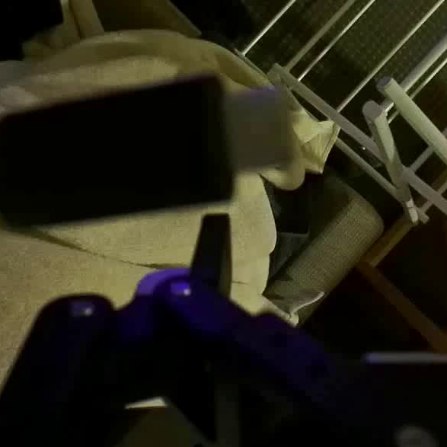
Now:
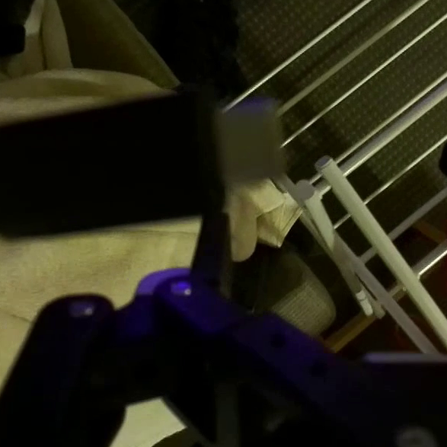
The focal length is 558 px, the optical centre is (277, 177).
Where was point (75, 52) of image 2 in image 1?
[101, 15]
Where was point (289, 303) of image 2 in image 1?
[341, 222]
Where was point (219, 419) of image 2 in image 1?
on the gripper
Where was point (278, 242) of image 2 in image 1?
[319, 169]
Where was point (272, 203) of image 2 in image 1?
[311, 133]
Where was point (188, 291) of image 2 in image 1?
on the gripper
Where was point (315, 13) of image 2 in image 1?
out of view
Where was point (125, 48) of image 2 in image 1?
[146, 4]
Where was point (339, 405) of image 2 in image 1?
on the gripper
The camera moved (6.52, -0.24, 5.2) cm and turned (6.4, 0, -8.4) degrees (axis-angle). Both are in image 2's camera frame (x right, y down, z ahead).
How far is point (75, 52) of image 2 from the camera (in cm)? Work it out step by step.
Match in image 1: (101, 15)
Lens distortion: small
Without the rotation = (101, 15) rotated by (-6.4, 0, 8.4) degrees = (126, 57)
Disparity in x = 126 - 75 = 51 px
Pixels from centre = 126 - 277 = -151 px
Depth = (focal length * move right - pixels from centre * move ahead) / disparity = (558 * 6.52 - (-151) * 5.2) / 51 = (3638.16 - (-785.2)) / 51 = 4423.36 / 51 = 86.7 cm
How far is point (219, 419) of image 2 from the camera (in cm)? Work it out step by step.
Match in image 1: it moves with the camera, so can't triangulate
Estimated depth ~ 10.1 cm
